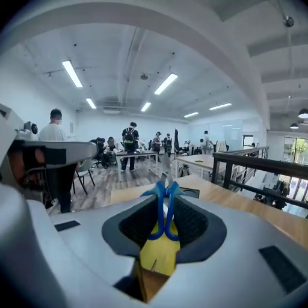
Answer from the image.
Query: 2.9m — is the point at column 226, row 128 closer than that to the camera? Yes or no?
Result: No
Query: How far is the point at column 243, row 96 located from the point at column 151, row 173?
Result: 5.50m
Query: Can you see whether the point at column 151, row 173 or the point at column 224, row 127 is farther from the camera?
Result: The point at column 224, row 127
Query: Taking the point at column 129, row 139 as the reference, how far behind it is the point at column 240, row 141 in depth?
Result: 0.57m
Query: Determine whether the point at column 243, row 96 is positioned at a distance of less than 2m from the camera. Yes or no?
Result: No
